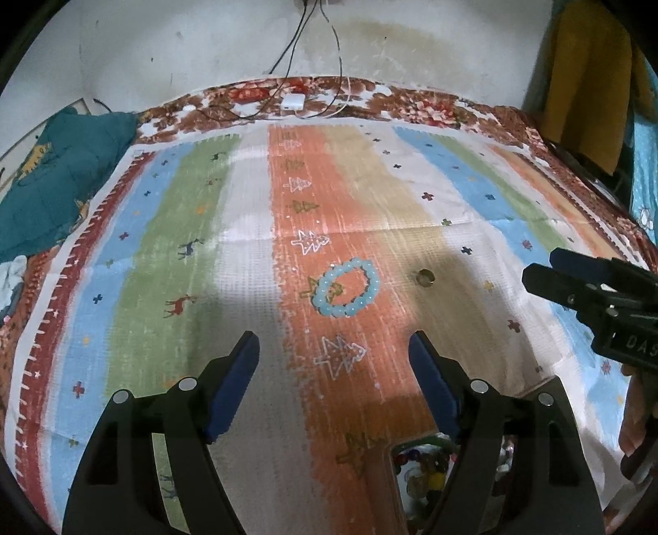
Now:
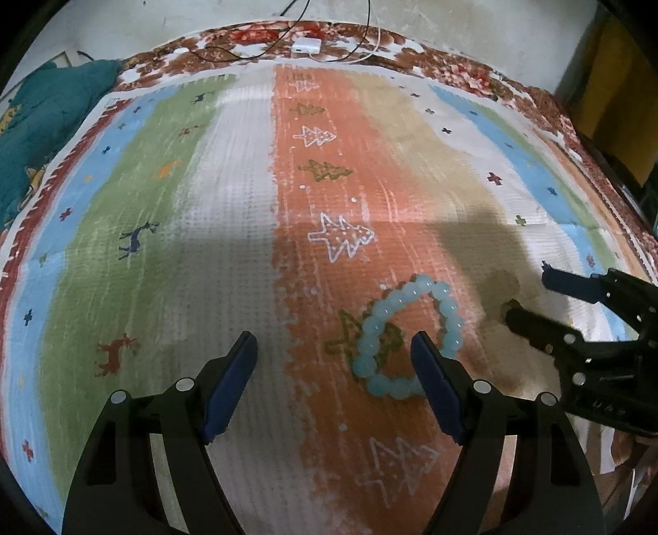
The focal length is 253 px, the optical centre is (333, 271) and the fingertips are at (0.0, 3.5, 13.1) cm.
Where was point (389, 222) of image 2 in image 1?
[339, 232]
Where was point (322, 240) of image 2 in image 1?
[299, 244]
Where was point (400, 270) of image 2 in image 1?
[343, 256]
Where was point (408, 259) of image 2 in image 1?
[348, 251]
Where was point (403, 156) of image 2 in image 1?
[357, 191]
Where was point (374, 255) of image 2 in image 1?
[328, 250]
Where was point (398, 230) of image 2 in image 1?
[344, 236]
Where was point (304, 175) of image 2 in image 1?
[289, 210]
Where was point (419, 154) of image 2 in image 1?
[369, 188]
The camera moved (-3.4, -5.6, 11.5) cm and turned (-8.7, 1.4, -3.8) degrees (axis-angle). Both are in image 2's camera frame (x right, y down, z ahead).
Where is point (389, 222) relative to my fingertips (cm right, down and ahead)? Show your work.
Same point in image 1: (339, 232)
Lens distortion: small
With the camera's turn undone = (339, 232) rotated by (8.7, -1.4, 3.8) degrees = (337, 192)
Shift in x = 337 − 389 = -52 px
Pixels from centre = 337 − 333 = 4 px
Depth = (focal length × move right − pixels from centre × move ahead) / shift = (253 × (-3.4) − 4 × 11.5) / (-52) = (-860.2 − 46) / (-52) = -906.2 / (-52) = 17.4 cm
Right of the camera ≈ 4.0 cm
Down from the camera ≈ -3.5 cm
From the fingertips = (right, down, depth) − fingertips = (4.0, -3.5, 17.4) − (0.0, 3.5, 13.1) = (4.0, -7.0, 4.3) cm
Would the fingertips close on that exact spot? no
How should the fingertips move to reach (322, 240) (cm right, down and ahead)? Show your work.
Same point in image 1: (299, 244)
Lens distortion: small
With the camera's turn undone = (299, 244) rotated by (8.7, -1.4, 3.8) degrees = (295, 202)
Shift in y = 202 − 240 = -38 px
Pixels from centre = 202 − 271 = -69 px
Depth = (focal length × move down − pixels from centre × move ahead) / shift = (253 × (-5.6) − (-69) × 11.5) / (-38) = (-1416.8 − (-793.5)) / (-38) = -623.3 / (-38) = 16.4 cm
Right of the camera = (x − centre x) × depth / focal length = (322 − 333) × 16.4 / 253 = -0.7 cm
Down from the camera = (y − centre y) × depth / focal length = (240 − 271) × 16.4 / 253 = -2.0 cm
From the fingertips = (right, down, depth) − fingertips = (-0.7, -2.0, 16.4) − (0.0, 3.5, 13.1) = (-0.7, -5.5, 3.3) cm
Would the fingertips close on that exact spot? no
